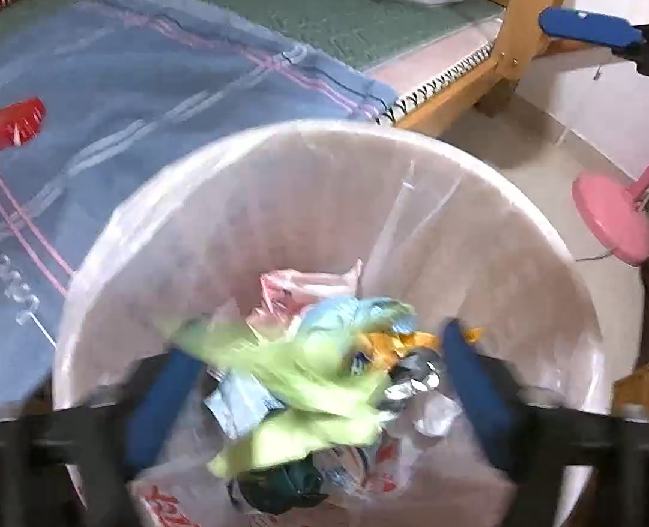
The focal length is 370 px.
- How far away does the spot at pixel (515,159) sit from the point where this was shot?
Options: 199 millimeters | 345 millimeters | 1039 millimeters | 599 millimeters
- 1039 millimeters
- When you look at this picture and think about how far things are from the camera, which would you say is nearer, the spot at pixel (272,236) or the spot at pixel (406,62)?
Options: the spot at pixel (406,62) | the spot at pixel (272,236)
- the spot at pixel (272,236)
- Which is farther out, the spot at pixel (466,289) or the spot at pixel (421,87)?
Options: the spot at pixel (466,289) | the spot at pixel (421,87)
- the spot at pixel (421,87)
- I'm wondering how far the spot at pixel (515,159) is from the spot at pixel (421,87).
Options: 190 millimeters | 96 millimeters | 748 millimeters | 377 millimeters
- 748 millimeters
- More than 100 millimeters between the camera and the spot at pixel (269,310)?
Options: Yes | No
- Yes
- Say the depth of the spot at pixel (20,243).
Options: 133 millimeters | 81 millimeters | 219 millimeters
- 219 millimeters
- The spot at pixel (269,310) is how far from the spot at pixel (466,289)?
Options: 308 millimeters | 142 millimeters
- 142 millimeters
